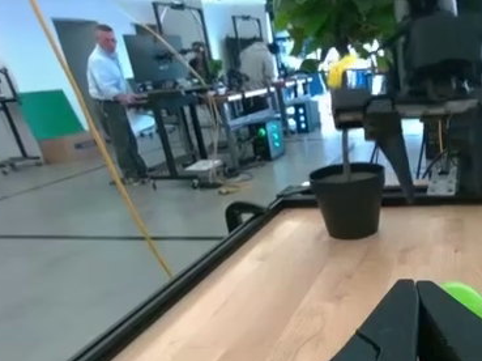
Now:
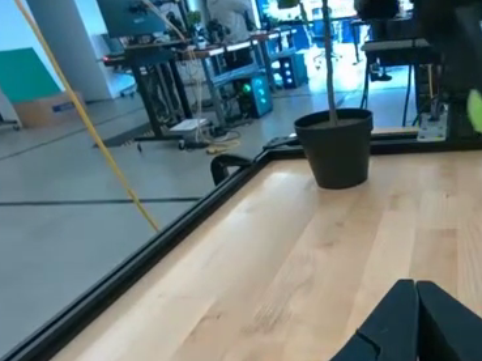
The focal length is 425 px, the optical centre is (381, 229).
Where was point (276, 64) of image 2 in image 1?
[291, 110]
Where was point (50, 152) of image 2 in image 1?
[68, 187]
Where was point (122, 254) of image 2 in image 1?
[129, 291]
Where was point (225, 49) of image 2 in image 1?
[243, 95]
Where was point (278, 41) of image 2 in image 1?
[294, 88]
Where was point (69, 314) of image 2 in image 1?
[81, 360]
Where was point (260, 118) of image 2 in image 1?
[273, 161]
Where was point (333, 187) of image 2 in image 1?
[344, 238]
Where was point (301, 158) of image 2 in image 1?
[313, 208]
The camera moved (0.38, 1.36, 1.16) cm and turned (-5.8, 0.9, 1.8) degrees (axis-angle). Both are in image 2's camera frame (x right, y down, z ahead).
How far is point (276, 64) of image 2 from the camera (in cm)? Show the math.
Match in image 1: (291, 110)
Lens distortion: small
With the camera's turn undone = (291, 110) rotated by (5.8, -0.9, -1.8) degrees = (276, 65)
Parallax in y = 65 − 64 = 1 px, too small to triangulate
Depth ≈ 546.4 cm
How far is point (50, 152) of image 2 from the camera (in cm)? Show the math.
Match in image 1: (68, 187)
Lens distortion: small
With the camera's turn undone = (68, 187) rotated by (5.8, -0.9, -1.8) degrees = (51, 153)
Parallax in x = 51 − 50 = 1 px, too small to triangulate
Depth ≈ 477.4 cm
